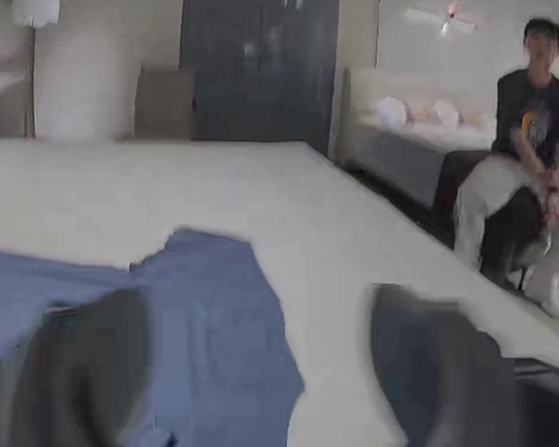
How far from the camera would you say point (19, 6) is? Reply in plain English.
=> Maybe 1.4 m.
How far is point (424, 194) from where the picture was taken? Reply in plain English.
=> Depth: 2.0 m.
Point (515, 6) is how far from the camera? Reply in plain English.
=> Depth: 3.0 m.
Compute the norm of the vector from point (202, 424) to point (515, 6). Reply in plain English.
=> Around 5.0 m, point to point.
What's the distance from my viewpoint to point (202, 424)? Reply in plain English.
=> Close to 0.3 m.
